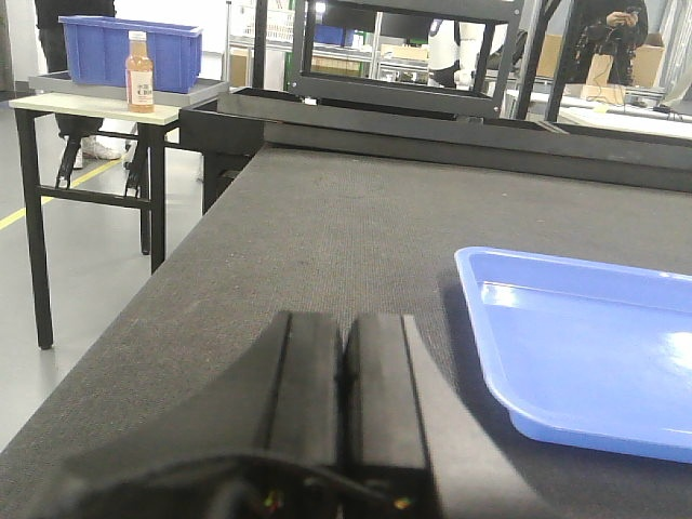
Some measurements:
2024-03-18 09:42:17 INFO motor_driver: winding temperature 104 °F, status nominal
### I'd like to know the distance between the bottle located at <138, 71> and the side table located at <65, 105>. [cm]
21.8

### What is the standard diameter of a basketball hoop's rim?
18 inches (about 46 cm)

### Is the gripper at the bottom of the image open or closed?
Closed, or very nearly so

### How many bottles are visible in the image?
There is one bottle visible.

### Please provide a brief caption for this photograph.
Robot gripper above a dark work surface

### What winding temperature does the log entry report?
104 °F

